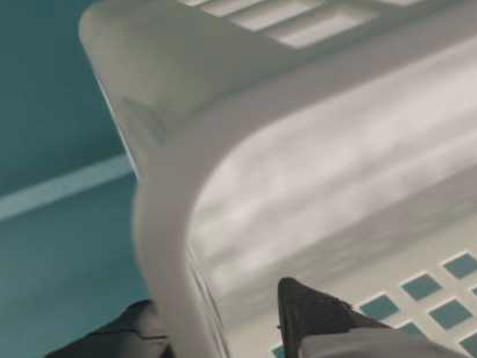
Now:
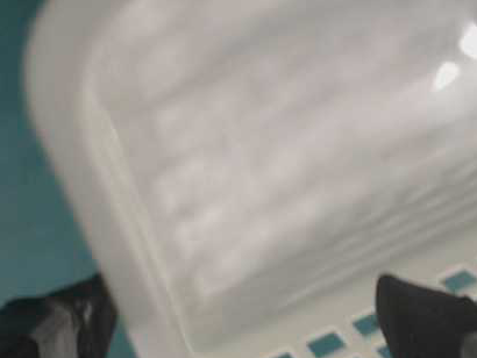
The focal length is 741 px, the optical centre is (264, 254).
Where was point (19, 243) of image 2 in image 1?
out of view
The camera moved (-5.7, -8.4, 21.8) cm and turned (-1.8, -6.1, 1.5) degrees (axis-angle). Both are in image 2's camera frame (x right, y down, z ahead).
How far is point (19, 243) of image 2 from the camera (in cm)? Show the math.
Same point in image 1: out of view, so can't triangulate
Estimated depth ≈ 21.2 cm
